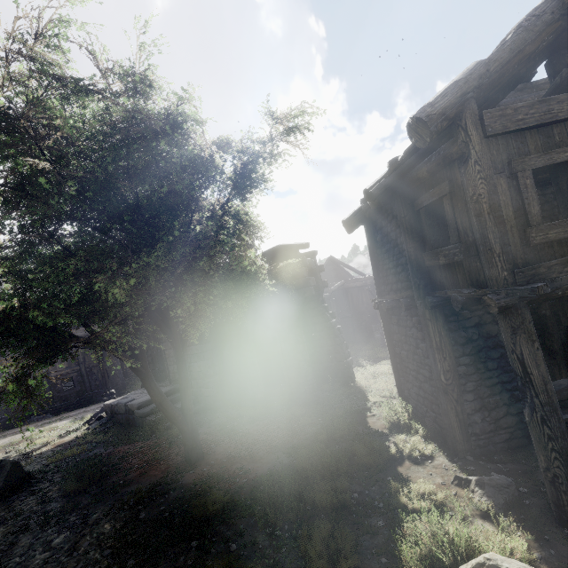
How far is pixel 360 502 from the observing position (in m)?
5.46

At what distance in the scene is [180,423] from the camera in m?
8.39

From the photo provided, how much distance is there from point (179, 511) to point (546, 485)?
22.3 feet

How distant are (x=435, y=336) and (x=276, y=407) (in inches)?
312

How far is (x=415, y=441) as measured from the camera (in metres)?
7.12

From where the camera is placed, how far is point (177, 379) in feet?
48.8

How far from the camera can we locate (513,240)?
4.67 metres

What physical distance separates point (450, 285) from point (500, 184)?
2.11 metres

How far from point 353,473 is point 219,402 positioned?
887 centimetres

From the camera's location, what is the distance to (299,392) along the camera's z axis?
1207cm

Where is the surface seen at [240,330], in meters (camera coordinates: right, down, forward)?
(-2.07, 2.24, 13.65)

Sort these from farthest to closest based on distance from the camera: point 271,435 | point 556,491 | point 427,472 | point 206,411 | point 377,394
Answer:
point 206,411 > point 377,394 > point 271,435 > point 427,472 > point 556,491

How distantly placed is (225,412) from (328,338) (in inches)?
238

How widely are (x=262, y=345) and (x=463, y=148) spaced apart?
1435 cm

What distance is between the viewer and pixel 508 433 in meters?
6.41

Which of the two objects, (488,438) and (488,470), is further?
(488,438)

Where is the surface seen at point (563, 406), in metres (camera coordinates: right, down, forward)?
(6.45, 2.84, 6.56)

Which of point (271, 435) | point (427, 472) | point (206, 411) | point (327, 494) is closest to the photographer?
point (327, 494)

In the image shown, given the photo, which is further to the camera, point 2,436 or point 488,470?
point 2,436

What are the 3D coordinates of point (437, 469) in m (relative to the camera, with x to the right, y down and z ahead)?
(3.31, 4.02, 6.14)

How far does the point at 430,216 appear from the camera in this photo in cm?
635

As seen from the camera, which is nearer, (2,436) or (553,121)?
(553,121)

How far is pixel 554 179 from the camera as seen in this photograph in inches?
198
